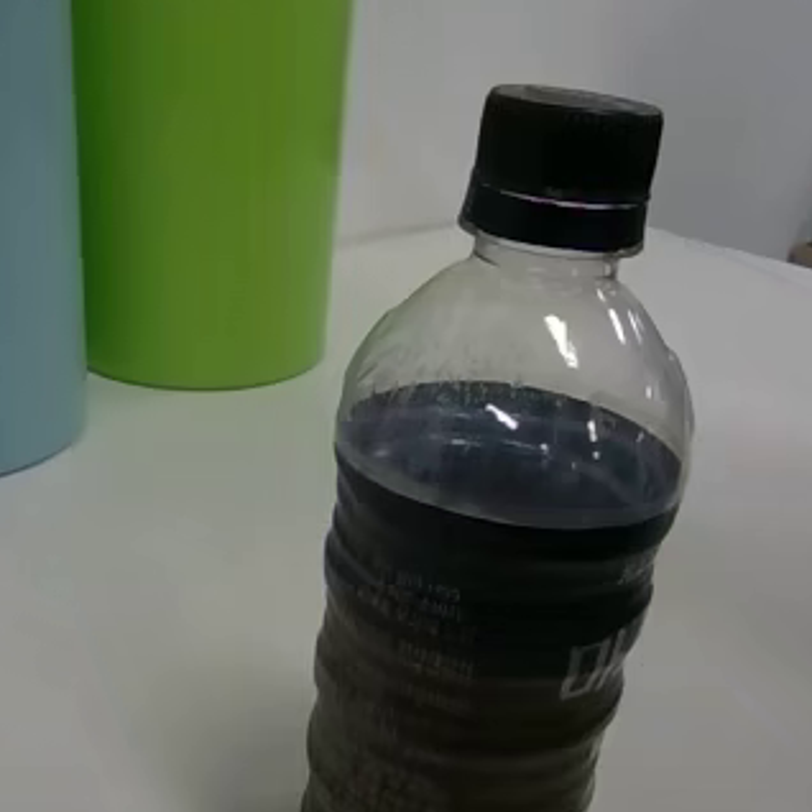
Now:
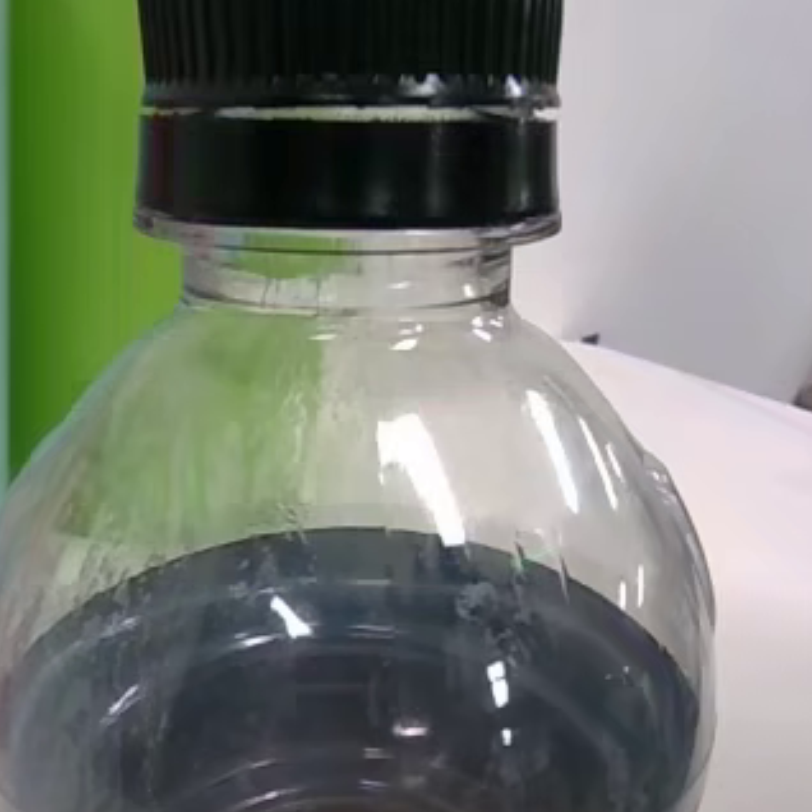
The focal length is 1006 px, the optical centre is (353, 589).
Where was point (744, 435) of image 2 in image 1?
[719, 286]
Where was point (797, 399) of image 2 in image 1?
[790, 258]
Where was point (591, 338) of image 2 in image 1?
hidden
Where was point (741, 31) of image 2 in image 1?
out of view
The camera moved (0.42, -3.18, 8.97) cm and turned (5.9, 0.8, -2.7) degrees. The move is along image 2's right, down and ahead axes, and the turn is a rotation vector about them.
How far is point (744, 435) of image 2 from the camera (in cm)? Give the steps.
Same point in image 1: (719, 286)
Lens distortion: small
With the camera's turn undone = (719, 286) rotated by (-5.9, -0.8, 2.7) degrees = (706, 414)
Parallax in x = 706 - 744 = -38 px
Pixels from centre = 706 - 353 = 353 px
Depth = (focal length * move right - pixels from centre * move ahead) / parallax = (1006 * 0.42 - 353 * 8.97) / (-38) = (422.52 - 3166.41) / (-38) = -2743.89 / (-38) = 72.2 cm
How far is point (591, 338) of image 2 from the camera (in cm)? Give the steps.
Same point in image 1: hidden, so can't triangulate
Depth by eye ~ 94.9 cm
